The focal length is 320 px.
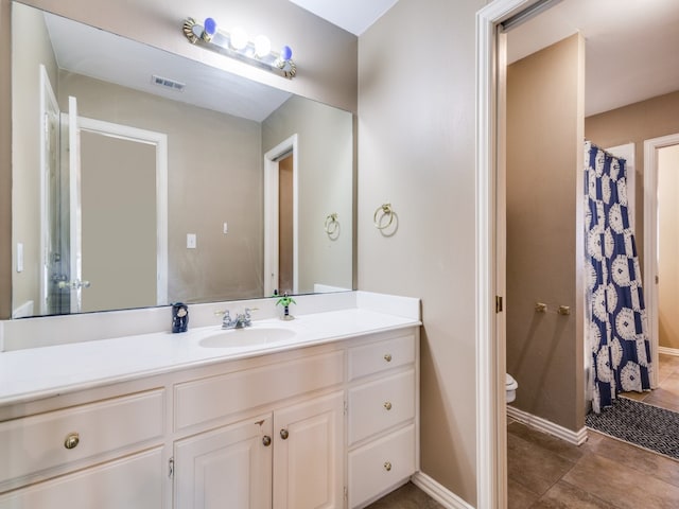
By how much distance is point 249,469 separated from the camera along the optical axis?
3.62 ft

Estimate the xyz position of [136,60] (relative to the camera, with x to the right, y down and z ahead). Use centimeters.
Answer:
(-88, -84, 137)

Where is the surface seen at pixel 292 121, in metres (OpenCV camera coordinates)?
(-0.27, -0.77, 1.84)

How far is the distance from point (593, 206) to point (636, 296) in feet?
3.00

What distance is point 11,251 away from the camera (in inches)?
44.1

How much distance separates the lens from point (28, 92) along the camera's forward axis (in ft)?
3.82

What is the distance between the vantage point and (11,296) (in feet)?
3.68

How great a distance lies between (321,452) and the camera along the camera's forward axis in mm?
1280

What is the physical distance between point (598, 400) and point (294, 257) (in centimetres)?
250

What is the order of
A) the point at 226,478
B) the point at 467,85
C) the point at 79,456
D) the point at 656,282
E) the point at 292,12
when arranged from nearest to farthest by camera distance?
the point at 79,456
the point at 226,478
the point at 467,85
the point at 292,12
the point at 656,282

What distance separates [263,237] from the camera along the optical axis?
1.79 m

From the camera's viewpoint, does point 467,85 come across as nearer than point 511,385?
Yes

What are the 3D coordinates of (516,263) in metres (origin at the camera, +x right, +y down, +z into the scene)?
(1.28, 0.07, 2.30)

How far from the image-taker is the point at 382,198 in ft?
6.15

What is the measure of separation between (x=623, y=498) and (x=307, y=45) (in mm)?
2863

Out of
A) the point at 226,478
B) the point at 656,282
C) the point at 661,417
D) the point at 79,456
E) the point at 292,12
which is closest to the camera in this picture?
the point at 79,456

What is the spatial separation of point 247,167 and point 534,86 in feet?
6.59

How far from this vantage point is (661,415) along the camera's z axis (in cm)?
229

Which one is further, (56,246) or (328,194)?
(328,194)

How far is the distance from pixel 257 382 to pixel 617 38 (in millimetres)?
2890

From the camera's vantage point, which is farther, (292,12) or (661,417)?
(661,417)

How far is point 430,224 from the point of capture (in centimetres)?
159

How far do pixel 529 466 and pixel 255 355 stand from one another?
174 centimetres
